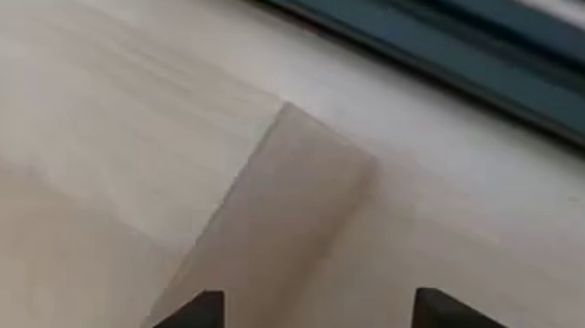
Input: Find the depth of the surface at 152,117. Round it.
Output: 0.14 m
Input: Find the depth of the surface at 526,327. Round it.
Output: 0.13 m
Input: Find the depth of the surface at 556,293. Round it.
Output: 0.13 m
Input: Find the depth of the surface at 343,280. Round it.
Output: 0.14 m
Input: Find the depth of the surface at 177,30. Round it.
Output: 0.14 m
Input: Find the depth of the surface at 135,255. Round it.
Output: 0.14 m
